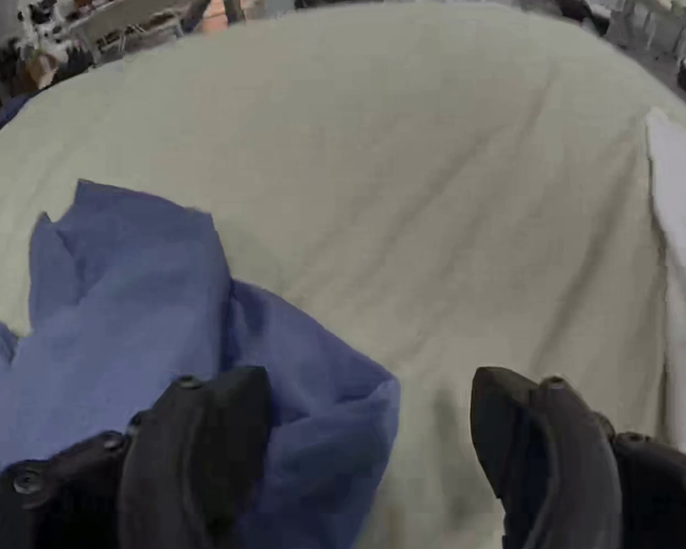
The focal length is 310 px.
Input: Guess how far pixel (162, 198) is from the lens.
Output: around 21.5 cm
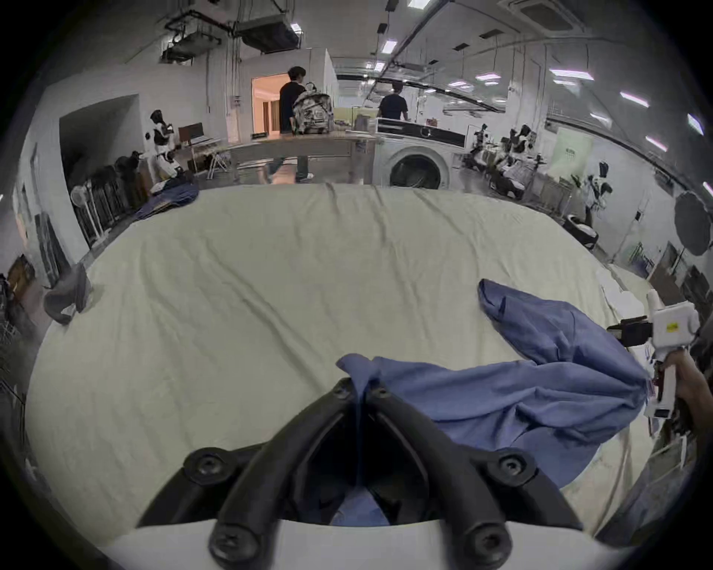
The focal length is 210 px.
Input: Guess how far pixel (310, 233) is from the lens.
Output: around 43.8 cm
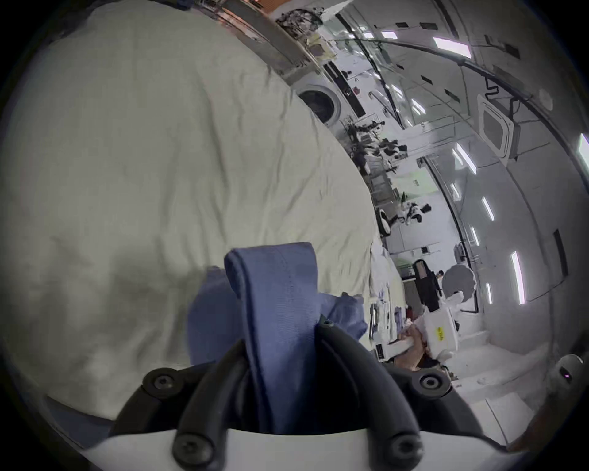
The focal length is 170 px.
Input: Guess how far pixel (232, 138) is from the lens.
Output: around 28.5 cm
